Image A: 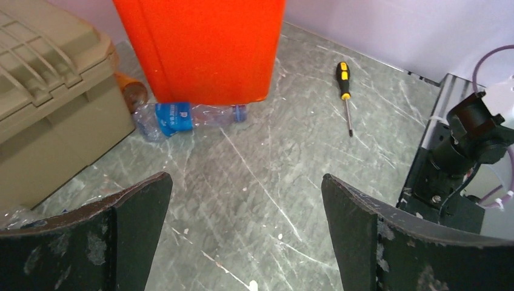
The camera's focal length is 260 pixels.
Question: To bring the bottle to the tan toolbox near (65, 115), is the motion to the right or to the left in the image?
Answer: Left.

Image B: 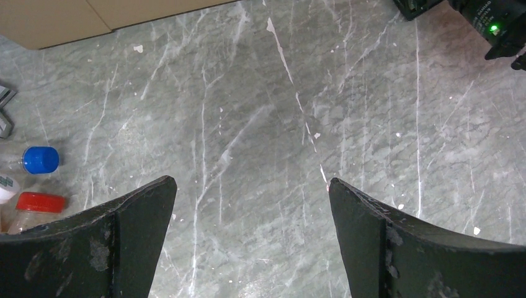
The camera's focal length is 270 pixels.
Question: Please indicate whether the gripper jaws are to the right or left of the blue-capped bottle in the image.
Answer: Right.

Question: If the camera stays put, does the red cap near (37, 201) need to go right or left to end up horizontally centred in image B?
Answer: Right.

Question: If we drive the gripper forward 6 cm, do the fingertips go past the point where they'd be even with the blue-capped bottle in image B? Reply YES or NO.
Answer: NO.

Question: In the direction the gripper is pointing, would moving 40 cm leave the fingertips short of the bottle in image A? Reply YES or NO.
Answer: NO.

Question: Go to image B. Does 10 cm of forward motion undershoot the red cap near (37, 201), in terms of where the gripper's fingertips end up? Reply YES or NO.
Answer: NO.

